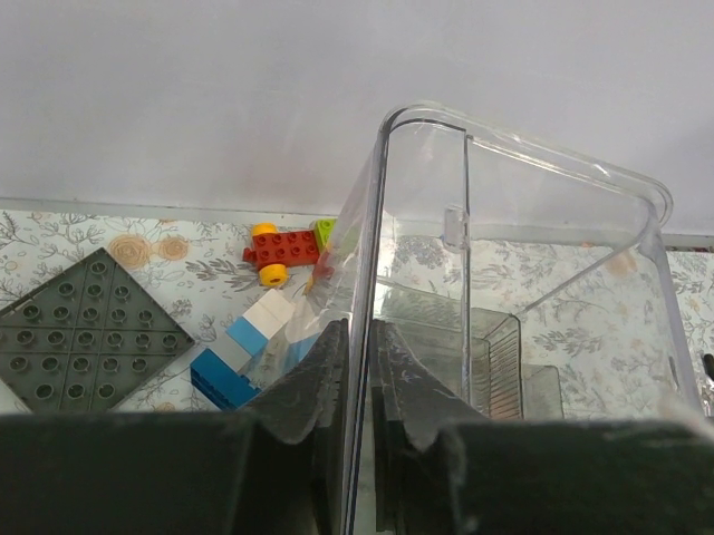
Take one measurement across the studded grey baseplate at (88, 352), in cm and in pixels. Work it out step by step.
Real size ≈ 12.5 cm
Opposite edges: (38, 287), (124, 397)
Size in the image = √((124 − 38)² + (397 − 287)²) = 140 px
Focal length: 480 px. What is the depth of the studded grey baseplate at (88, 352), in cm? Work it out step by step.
Distance = focal length × real size ÷ size in the image = 480 × 12.5 ÷ 140 = 42.9 cm
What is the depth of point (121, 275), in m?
0.45
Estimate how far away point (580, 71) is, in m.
0.40
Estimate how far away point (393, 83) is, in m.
0.39
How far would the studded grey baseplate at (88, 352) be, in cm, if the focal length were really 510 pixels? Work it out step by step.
Distance = focal length × real size ÷ size in the image = 510 × 12.5 ÷ 140 = 45.5 cm
